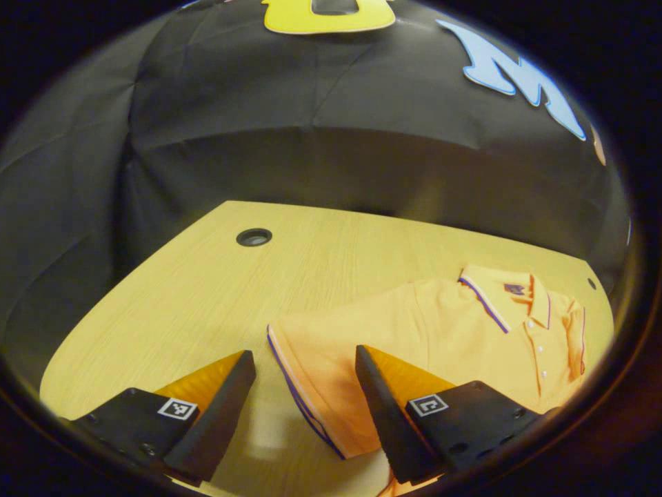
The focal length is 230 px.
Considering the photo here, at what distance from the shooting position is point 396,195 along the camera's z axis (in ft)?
1.392

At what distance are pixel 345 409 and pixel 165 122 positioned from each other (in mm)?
723

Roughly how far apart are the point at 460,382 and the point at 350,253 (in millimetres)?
235

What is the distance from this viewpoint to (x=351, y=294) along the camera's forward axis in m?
0.240

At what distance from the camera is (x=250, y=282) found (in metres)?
0.241

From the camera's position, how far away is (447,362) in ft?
0.491

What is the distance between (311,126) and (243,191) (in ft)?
0.773

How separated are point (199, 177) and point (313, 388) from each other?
0.568 meters

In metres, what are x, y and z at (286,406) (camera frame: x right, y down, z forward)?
(-0.028, 0.134, 0.121)

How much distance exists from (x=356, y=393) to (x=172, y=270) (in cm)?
27.3

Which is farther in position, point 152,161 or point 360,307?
point 152,161

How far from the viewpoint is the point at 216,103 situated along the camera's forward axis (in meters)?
0.343

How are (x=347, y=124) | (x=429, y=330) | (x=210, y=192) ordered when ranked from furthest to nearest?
1. (x=210, y=192)
2. (x=347, y=124)
3. (x=429, y=330)

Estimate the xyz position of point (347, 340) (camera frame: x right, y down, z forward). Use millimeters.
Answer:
(17, 93, 182)

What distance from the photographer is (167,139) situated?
1.302 feet

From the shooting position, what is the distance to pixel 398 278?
0.891ft

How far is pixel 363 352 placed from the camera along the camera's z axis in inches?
5.12

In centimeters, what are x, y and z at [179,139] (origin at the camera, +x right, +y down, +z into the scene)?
(-37.4, -32.7, 39.8)

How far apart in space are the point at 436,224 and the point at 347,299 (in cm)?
32.5

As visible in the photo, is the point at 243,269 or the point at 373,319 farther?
the point at 243,269

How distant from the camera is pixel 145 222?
0.578m

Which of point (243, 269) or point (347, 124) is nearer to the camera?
point (243, 269)

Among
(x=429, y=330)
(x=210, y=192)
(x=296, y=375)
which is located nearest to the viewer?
(x=296, y=375)
